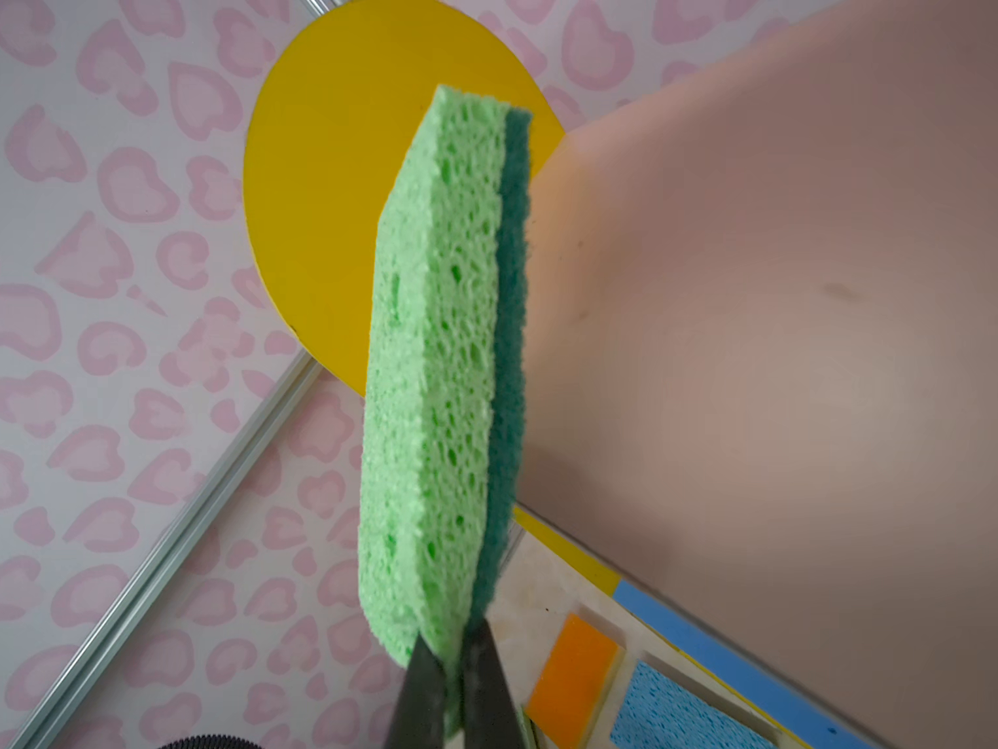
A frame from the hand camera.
Query: To grasp the orange sponge near (569, 694), what opening width is needed?
a: 4.5 cm
b: 2.9 cm
c: 6.9 cm
Result: c
Query: between the green sponge near (438, 476) and the blue sponge near (686, 743) which is further from camera
a: the blue sponge
b: the green sponge
Result: a
Query: How much is the distance from the orange sponge near (569, 694) to the blue sponge near (686, 743)?
a: 6.4 cm
b: 12.0 cm
Result: b
